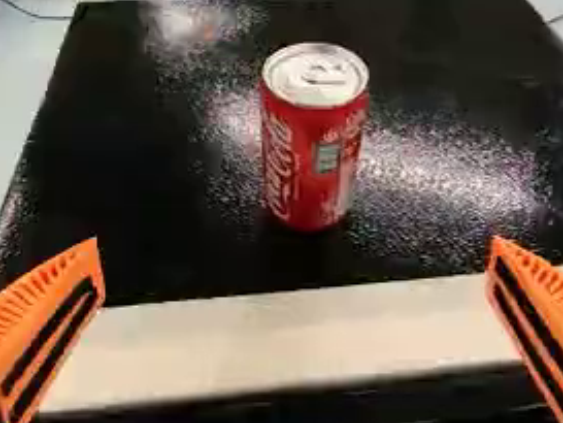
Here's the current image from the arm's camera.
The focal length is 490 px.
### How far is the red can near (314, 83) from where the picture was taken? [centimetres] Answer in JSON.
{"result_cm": 25.5}

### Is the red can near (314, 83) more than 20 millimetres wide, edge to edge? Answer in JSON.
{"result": true}

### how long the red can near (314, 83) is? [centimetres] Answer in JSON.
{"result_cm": 11.1}

